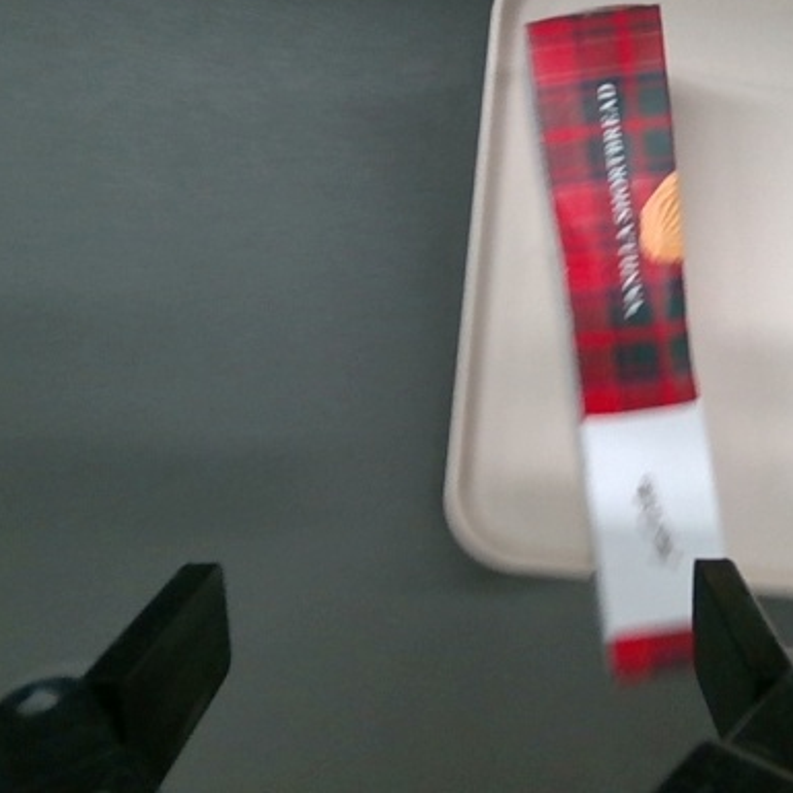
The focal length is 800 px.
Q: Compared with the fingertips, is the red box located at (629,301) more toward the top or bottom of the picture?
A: top
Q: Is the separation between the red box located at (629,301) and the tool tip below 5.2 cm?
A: no
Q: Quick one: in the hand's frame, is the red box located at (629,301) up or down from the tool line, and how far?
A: 4.1 cm up
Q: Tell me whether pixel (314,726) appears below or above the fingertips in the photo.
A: below
